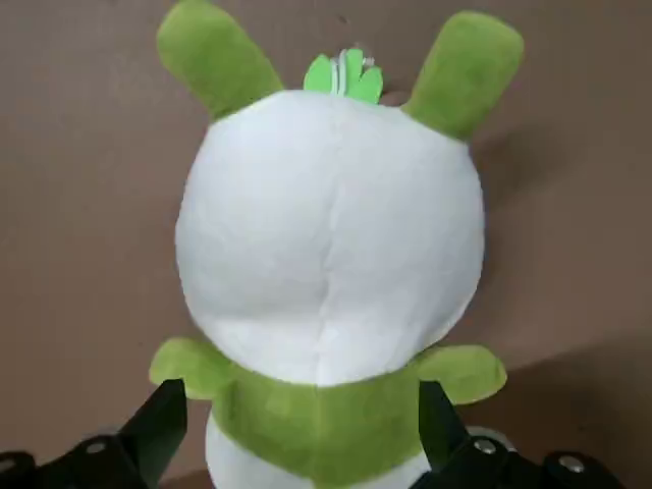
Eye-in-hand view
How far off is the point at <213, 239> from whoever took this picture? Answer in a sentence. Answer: The range from the camera to the point at <213, 239> is 137mm.
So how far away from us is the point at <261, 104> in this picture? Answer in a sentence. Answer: The camera is separated from the point at <261, 104> by 136mm.
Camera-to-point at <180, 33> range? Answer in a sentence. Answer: The distance between the lens and the point at <180, 33> is 121mm.
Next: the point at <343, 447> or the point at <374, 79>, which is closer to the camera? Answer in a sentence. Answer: Of the point at <343, 447> and the point at <374, 79>, the lower depth value goes to the point at <343, 447>.
